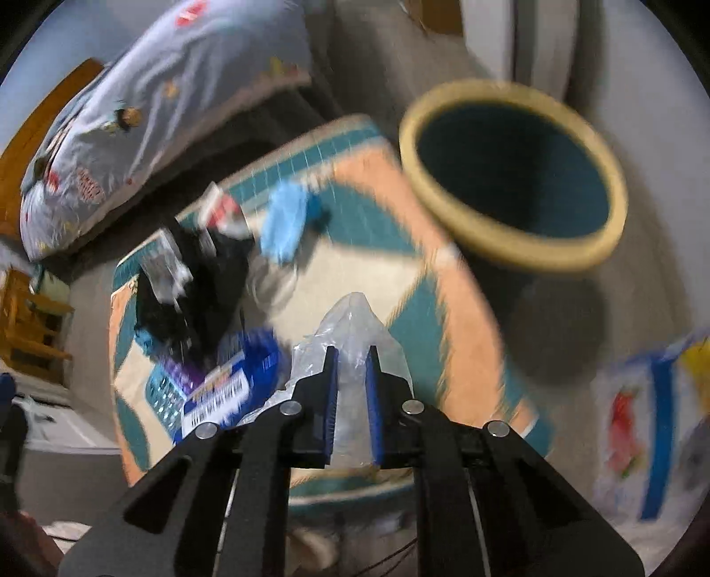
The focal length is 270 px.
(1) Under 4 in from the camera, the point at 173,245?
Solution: no
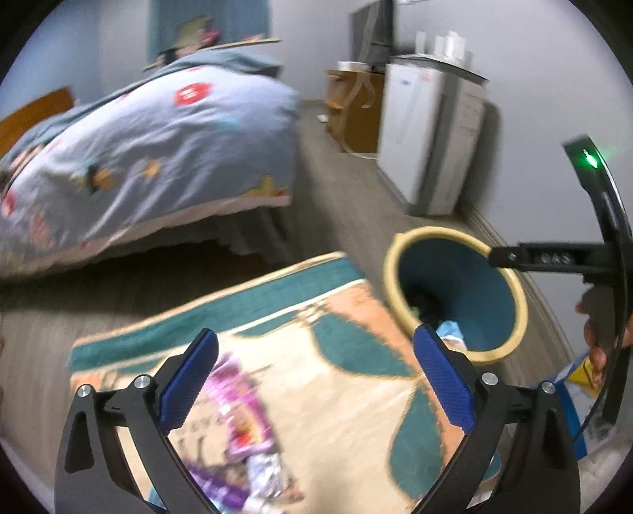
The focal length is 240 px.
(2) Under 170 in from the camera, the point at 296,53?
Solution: yes
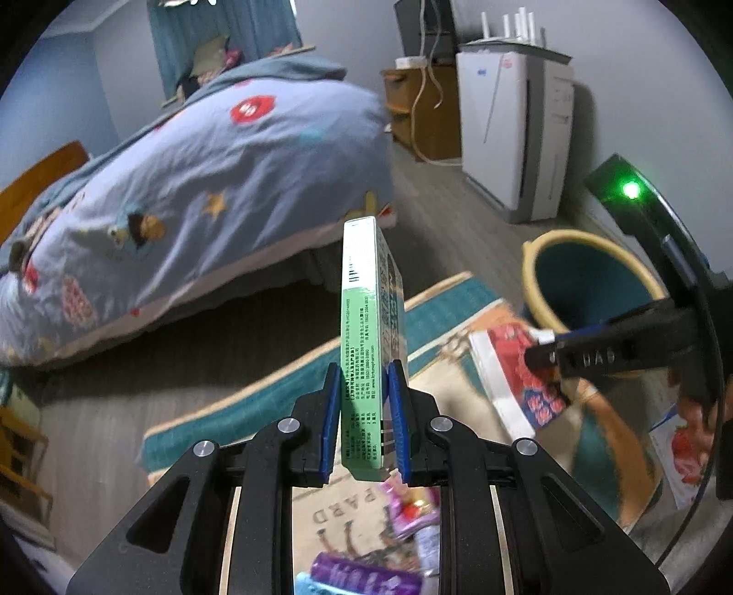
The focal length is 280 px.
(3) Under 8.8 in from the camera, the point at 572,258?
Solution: no
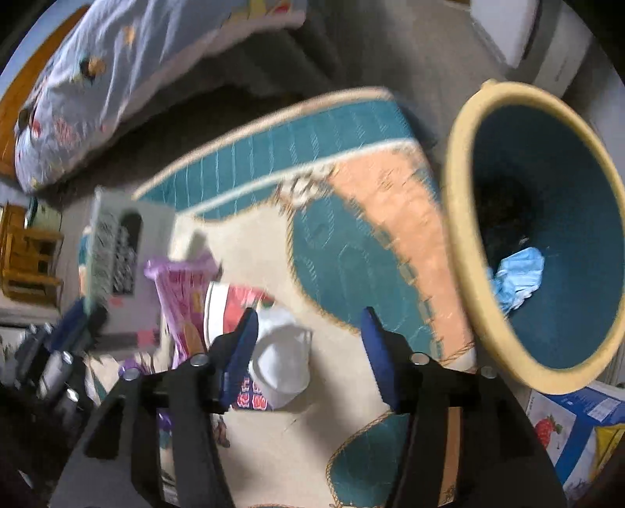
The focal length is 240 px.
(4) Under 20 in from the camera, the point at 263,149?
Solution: yes
